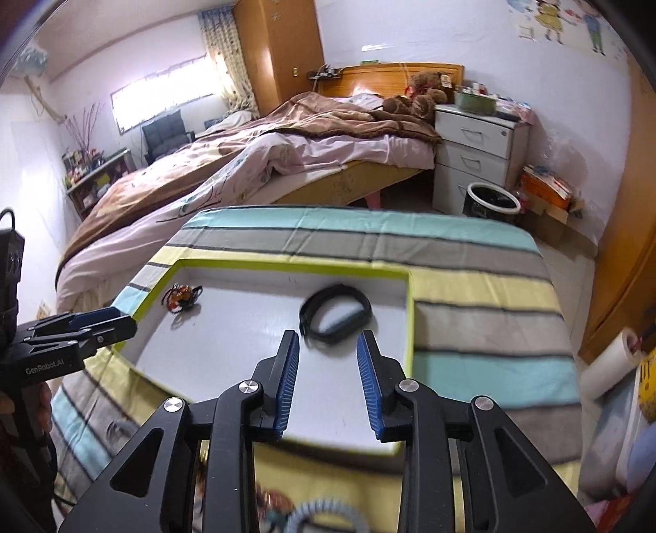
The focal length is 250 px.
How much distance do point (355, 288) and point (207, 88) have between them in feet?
10.016

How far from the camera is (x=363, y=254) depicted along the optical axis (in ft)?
0.957

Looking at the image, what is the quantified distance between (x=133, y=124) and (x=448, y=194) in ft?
9.816

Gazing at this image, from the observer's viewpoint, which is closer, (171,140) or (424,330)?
(424,330)

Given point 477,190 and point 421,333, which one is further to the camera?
point 477,190

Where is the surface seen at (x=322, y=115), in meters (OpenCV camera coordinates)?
(-0.019, -0.831, 1.129)

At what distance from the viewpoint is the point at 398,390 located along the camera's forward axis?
76 millimetres

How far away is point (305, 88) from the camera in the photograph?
1908 millimetres

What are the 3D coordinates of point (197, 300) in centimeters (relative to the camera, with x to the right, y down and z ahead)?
(-15.1, 3.0, 27.0)

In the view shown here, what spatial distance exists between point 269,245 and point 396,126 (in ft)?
3.219

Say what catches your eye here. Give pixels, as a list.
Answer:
- paper roll [615,361]
- black band [335,314]
- pale blue coil [324,515]

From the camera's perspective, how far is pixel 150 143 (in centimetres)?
185.8

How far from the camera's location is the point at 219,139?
1.526 m

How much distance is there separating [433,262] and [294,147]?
0.707m

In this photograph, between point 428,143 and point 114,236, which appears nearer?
point 114,236

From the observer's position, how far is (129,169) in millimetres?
1744

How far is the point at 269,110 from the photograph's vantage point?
6.926ft

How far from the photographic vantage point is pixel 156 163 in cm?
144.6
